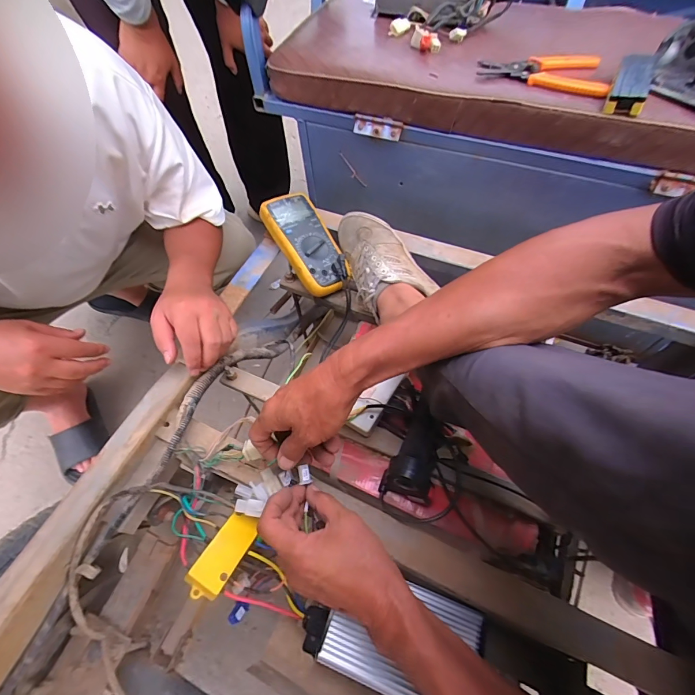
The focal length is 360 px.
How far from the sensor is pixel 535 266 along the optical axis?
28.4cm

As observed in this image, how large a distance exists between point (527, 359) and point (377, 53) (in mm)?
500

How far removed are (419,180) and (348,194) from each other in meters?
0.13

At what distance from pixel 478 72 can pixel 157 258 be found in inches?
25.03

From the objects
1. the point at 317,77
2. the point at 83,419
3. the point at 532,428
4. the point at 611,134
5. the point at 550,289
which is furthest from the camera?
the point at 83,419

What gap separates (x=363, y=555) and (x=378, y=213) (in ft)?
1.78

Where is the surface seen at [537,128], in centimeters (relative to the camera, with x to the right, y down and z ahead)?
(23.6, -27.3, 45.0)

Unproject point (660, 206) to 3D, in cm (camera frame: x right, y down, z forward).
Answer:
(23.0, -10.4, 26.6)

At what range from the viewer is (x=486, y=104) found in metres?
0.45

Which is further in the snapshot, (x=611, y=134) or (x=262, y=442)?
(x=611, y=134)

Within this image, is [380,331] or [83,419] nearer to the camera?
[380,331]

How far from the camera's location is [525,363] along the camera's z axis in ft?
0.88

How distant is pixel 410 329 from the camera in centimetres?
31.3

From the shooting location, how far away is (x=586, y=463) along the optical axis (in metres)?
0.20

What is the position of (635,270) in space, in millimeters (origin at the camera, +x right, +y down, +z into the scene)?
(220, -59, 275)

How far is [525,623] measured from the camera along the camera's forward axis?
356mm

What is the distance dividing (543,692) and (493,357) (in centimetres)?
36.9

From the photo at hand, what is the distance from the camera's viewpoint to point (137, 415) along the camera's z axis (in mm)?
461

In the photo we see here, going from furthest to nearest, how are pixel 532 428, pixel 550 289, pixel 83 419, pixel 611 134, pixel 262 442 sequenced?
pixel 83 419, pixel 611 134, pixel 262 442, pixel 550 289, pixel 532 428

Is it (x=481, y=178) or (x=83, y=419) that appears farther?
(x=83, y=419)

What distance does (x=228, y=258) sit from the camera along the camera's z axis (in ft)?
2.45

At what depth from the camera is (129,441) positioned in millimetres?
445

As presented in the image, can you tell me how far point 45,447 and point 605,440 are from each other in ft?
3.70
